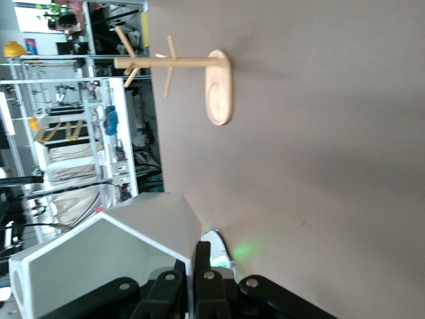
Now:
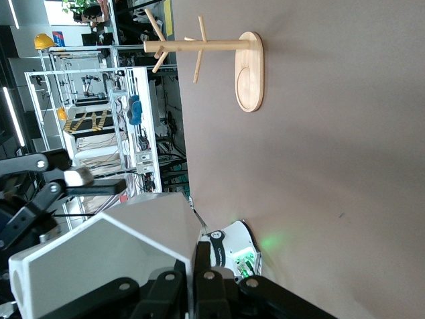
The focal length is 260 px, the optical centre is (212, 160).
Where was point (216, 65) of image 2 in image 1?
[188, 79]
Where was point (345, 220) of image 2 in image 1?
[307, 227]
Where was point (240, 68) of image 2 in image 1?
[210, 84]
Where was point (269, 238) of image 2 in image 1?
[241, 247]
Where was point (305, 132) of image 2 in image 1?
[270, 145]
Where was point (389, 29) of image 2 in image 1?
[335, 56]
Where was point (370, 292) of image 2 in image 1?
[330, 294]
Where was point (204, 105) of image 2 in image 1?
[178, 117]
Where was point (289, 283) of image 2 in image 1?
hidden
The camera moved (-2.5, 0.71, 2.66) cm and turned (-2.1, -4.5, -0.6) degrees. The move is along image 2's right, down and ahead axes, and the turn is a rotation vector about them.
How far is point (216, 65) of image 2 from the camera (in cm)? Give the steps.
In image 1: (188, 79)
Lens distortion: small
Without the rotation = (188, 79) rotated by (2.1, 4.5, 0.6) degrees = (209, 69)
Parallax in x = 209 − 216 = -7 px, too small to triangulate
Depth by eye ≈ 103.5 cm
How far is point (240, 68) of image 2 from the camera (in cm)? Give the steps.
In image 1: (210, 84)
Lens distortion: small
Without the rotation = (210, 84) rotated by (2.1, 4.5, 0.6) degrees = (231, 73)
Parallax in x = 231 − 240 = -9 px, too small to triangulate
Depth by eye ≈ 85.1 cm
